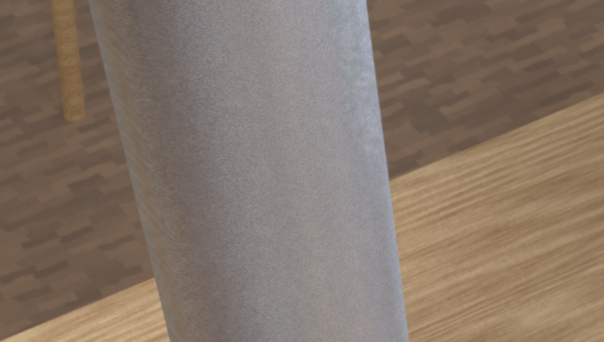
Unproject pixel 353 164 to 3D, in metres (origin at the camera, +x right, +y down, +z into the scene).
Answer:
(0.016, -0.002, 0.670)

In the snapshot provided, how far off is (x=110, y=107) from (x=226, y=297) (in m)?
2.16

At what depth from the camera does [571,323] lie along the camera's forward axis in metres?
1.31

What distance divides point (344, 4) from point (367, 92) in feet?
0.14

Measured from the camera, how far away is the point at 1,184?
2.72 meters

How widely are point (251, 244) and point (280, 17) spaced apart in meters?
0.09

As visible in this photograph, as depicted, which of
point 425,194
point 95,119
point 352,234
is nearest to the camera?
point 352,234

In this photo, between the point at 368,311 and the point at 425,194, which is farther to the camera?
the point at 425,194

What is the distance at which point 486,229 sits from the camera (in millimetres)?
1377

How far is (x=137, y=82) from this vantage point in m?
0.64

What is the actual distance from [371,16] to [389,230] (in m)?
2.27

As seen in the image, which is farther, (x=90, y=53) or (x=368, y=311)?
(x=90, y=53)

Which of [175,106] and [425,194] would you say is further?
[425,194]

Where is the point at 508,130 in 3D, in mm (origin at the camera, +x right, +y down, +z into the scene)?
(264, -52, 2783)

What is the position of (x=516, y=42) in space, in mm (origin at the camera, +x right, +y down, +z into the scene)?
(287, -172, 2919)

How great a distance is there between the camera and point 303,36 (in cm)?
62.3

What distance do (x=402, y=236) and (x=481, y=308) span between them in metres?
0.08

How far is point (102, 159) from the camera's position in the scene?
9.033ft

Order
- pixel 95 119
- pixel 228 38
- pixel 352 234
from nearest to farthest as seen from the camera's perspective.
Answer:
pixel 228 38 < pixel 352 234 < pixel 95 119

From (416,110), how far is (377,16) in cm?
20.7

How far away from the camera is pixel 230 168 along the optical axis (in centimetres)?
64.9

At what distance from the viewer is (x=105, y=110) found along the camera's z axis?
111.28 inches

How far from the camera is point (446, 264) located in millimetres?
1353
